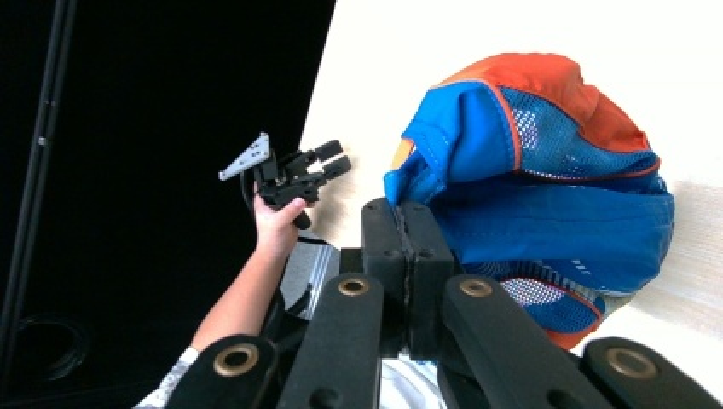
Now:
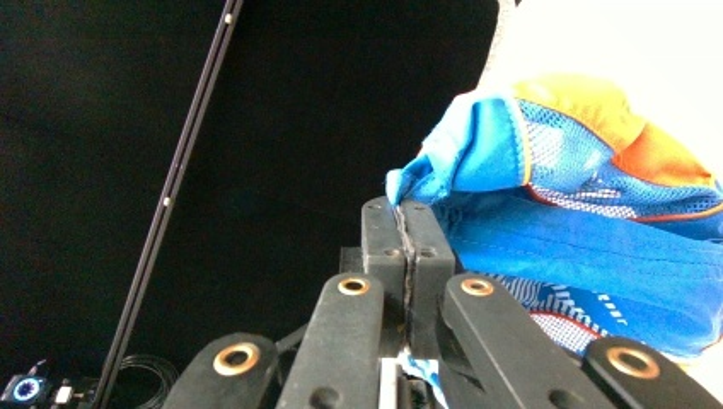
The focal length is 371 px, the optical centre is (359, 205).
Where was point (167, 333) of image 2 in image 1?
[71, 285]
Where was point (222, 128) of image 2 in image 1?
[94, 61]
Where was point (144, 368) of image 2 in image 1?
[49, 325]
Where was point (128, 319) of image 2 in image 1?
[20, 273]
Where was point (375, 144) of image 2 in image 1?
[263, 74]
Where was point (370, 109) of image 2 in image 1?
[253, 39]
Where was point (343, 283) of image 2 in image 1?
on the gripper
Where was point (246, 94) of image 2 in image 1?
[116, 23]
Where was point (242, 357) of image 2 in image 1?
on the gripper
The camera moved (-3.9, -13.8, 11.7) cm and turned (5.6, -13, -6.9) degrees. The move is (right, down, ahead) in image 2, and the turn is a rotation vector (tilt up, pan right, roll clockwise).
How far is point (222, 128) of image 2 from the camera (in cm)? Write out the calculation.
Match in image 1: (94, 61)
Lens distortion: small
Without the rotation = (94, 61) rotated by (-5.6, 13, 6.9) degrees = (225, 93)
Parallax in y = 93 - 128 = -35 px
Pixels from centre = 93 - 205 = -112 px
Depth = (focal length * move down - pixels from centre * move ahead) / parallax = (371 * (-13.8) - (-112) * 11.7) / (-35) = (-5119.8 - (-1310.4)) / (-35) = -3809.4 / (-35) = 108.8 cm
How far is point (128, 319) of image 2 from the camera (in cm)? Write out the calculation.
Match in image 1: (20, 273)
Lens distortion: small
Without the rotation = (20, 273) rotated by (-5.6, 13, 6.9) degrees = (139, 266)
Parallax in y = 266 - 319 = -53 px
Pixels from centre = 266 - 205 = 61 px
Depth = (focal length * move down - pixels from centre * move ahead) / parallax = (371 * (-13.8) - 61 * 11.7) / (-53) = (-5119.8 - 713.7) / (-53) = -5833.5 / (-53) = 110.1 cm
